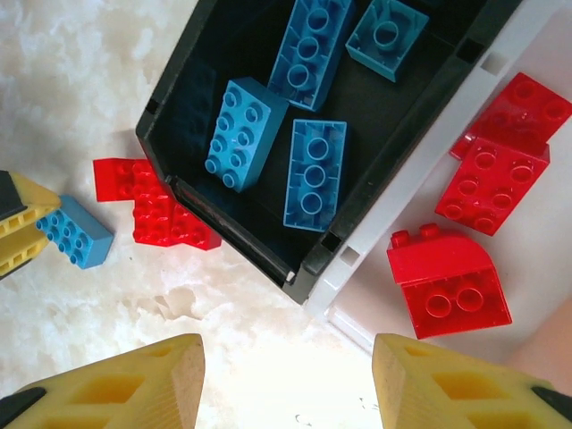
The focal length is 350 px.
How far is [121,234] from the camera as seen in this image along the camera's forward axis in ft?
0.971

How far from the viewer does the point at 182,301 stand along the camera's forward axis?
0.920ft

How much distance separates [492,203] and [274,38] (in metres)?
0.156

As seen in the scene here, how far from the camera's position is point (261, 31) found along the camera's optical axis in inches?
7.92

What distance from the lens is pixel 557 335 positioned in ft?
0.633

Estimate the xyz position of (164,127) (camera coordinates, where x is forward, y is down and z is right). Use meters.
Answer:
(0.187, -0.048, -0.065)

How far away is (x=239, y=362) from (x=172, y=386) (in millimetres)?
212

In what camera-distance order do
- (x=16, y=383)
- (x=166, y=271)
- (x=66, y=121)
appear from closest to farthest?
1. (x=166, y=271)
2. (x=66, y=121)
3. (x=16, y=383)

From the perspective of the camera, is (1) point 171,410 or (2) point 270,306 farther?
(2) point 270,306

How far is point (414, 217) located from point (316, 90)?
0.095m

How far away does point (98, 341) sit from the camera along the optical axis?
12.54 inches

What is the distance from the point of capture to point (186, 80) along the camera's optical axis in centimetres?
17.7

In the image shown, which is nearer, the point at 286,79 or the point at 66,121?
the point at 286,79

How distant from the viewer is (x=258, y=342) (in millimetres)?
260

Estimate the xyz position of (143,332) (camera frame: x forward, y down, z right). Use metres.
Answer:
(0.298, 0.098, -0.122)

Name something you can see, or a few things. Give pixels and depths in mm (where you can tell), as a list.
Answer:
- black bin (389, 123)
- white bin (416, 160): 137 mm

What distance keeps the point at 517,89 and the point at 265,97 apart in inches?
5.00

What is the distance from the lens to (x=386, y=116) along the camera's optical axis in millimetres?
212
